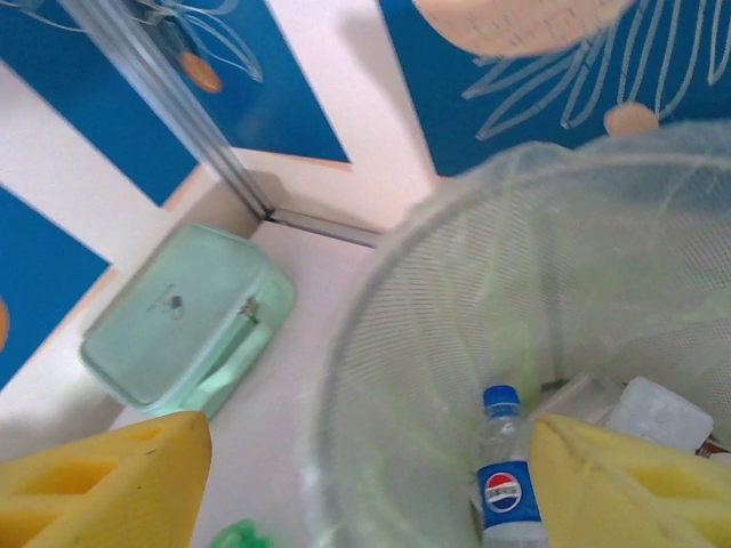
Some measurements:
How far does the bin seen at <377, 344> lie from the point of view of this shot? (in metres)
Approx. 0.248m
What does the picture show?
A gripper with yellow fingers is over a lined mesh bin containing a plastic bottle and other packaging, with a mint-green case beside it.
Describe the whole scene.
Two yellow gripper fingers reach in from the bottom, over a mesh bin with a clear liner that holds a blue-capped Pepsi bottle and some clear plastic packaging. A mint-green zippered case sits on the pale surface to the left, and part of a bright green object shows at the bottom edge. Behind them are blue and white panels with orange and white decorations.
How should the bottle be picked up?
Grip it gently near the cap and lift it straight up.
